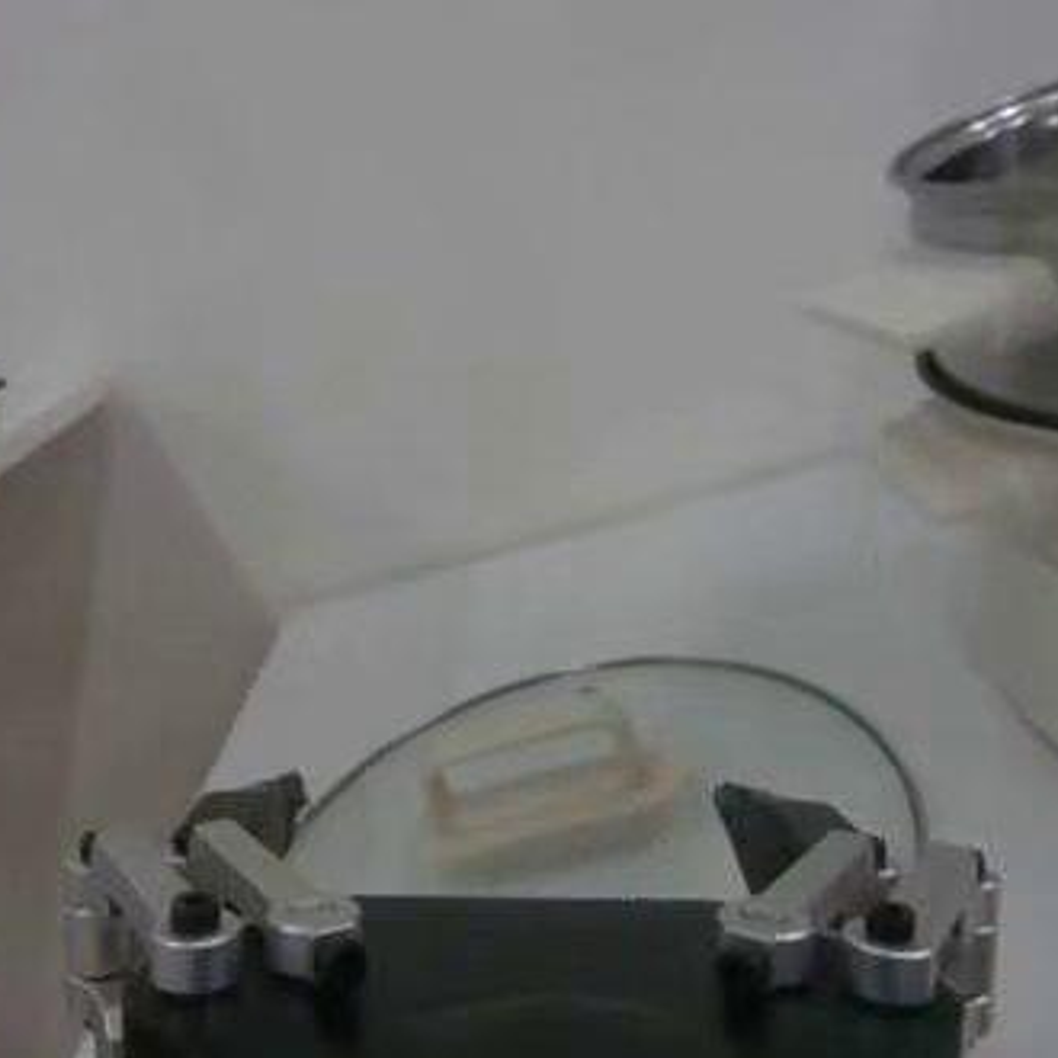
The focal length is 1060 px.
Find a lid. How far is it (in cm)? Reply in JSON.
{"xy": [543, 796], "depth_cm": 42.4}
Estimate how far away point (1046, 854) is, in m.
0.363
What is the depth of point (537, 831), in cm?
41.4
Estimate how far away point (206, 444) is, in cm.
74.9
